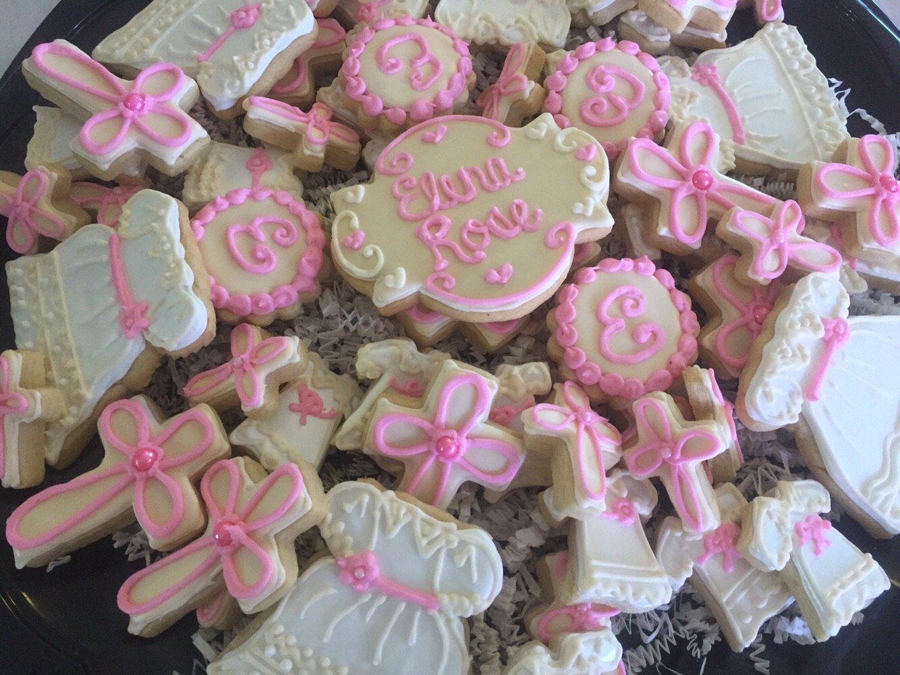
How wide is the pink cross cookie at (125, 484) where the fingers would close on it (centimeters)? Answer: 5.3 centimeters
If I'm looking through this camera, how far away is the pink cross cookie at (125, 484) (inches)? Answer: 15.7 inches
